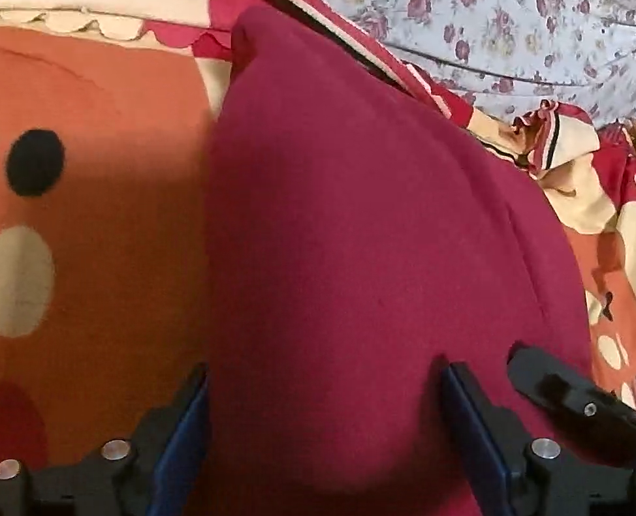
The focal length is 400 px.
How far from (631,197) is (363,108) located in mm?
445

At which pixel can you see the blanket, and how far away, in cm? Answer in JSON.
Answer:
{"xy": [27, 87], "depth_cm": 13.5}

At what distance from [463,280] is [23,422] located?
14.7 centimetres

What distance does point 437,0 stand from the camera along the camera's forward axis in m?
0.29

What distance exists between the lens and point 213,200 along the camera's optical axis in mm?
125

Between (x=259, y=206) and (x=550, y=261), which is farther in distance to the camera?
(x=550, y=261)

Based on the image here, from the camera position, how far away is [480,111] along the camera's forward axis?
376 mm

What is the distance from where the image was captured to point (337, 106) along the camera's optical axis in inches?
5.59

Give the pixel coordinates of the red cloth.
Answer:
[361,244]

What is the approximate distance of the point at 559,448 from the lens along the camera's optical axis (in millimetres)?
67

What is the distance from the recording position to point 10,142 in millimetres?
119

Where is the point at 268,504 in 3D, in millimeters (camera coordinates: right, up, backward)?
(-13, -62, -87)

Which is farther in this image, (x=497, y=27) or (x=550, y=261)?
(x=497, y=27)

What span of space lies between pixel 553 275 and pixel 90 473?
0.20 metres

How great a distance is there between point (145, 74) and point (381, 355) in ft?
0.59

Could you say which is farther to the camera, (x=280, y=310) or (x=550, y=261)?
(x=550, y=261)

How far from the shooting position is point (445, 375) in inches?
4.18

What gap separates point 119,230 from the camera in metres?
0.13

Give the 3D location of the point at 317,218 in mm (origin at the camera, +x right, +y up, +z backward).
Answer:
(0, 11, -112)
